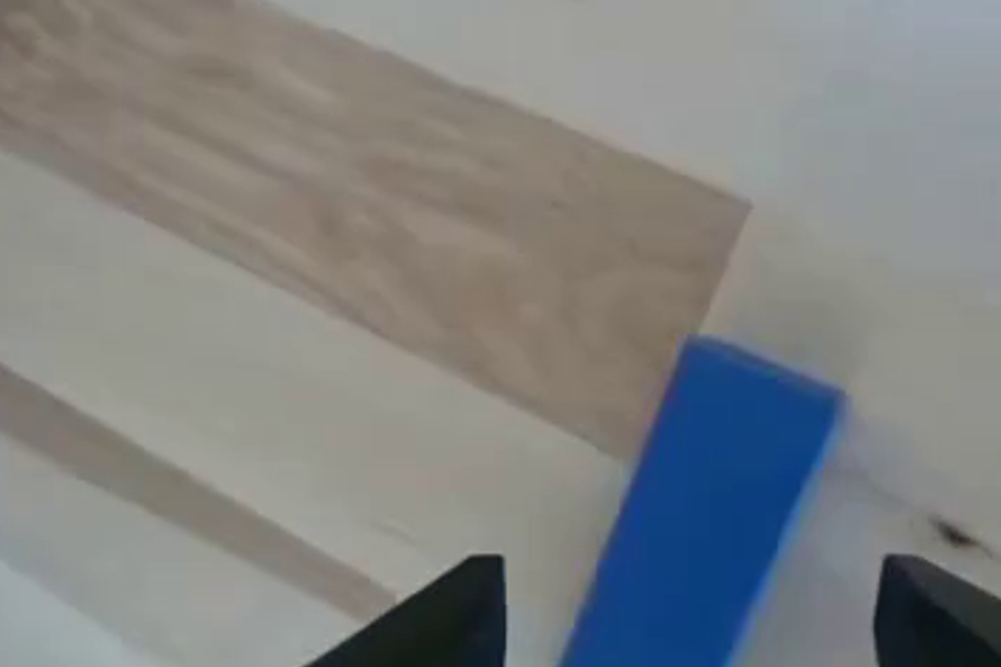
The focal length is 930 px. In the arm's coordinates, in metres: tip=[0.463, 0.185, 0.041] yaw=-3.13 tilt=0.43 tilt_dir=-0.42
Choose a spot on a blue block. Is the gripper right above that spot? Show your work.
Blue block: pixel (745, 422)
Spot straight below the gripper: (754, 542)
Offset right in the picture ~ -0.002 m
Offset up in the picture ~ 0.017 m
Picture right, in the arm's axes = (cos(yaw), sin(yaw)) = (cos(-3.13), sin(-3.13)) = (-1.000, -0.012)
Picture up, in the arm's axes = (-sin(yaw), cos(yaw)) = (0.012, -1.000)
Move = offset right * picture right + offset up * picture up = -0.002 * (-1.000, -0.012) + 0.017 * (0.012, -1.000) = (0.002, -0.017) m
Goal = tip + move = (0.463, 0.185) + (0.002, -0.017) = (0.465, 0.168) m
Distance to move = sqrt(0.002**2 + (-0.017)**2) = 0.017 m
Lined up (within 0.02 m)? 0.017 < 0.02, so yes
